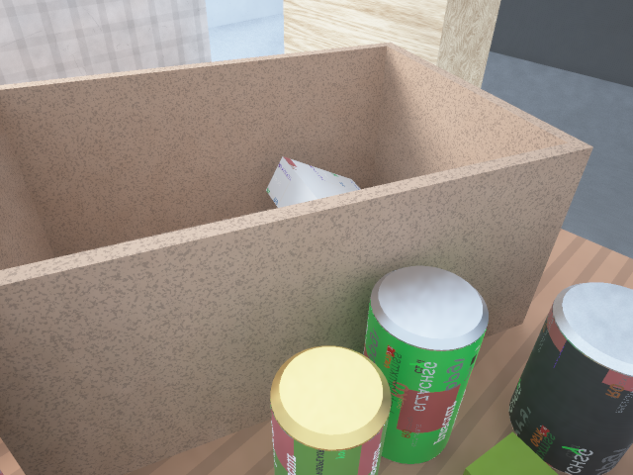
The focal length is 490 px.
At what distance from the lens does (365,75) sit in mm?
510

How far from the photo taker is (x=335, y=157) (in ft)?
1.818

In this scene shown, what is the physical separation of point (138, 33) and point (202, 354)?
664 mm

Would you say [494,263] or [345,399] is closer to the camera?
[345,399]

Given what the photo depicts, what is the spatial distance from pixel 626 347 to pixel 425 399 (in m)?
0.112

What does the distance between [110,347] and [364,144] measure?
0.386m

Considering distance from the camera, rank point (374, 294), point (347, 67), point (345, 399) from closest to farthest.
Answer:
point (345, 399), point (374, 294), point (347, 67)

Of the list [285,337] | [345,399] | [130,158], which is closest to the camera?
[345,399]

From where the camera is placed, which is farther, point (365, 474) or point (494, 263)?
point (494, 263)

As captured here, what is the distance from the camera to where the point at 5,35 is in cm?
64.5

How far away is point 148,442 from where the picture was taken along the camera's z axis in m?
0.306

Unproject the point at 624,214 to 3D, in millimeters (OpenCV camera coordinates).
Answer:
(1217, -92, 1927)

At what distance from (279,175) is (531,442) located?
0.314 meters

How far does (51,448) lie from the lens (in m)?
0.274

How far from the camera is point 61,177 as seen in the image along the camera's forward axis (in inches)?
17.31

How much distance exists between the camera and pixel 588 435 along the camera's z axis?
0.290m

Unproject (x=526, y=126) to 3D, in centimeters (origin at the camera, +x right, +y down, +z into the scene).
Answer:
(15.4, -8.2, 35.8)

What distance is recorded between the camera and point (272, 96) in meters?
0.480

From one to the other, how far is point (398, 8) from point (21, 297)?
3.921 ft

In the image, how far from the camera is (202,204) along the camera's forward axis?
1.693ft

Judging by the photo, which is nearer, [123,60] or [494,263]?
[494,263]

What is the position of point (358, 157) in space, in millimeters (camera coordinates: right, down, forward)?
(49, -93, 568)

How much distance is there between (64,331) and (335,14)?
1.299 meters
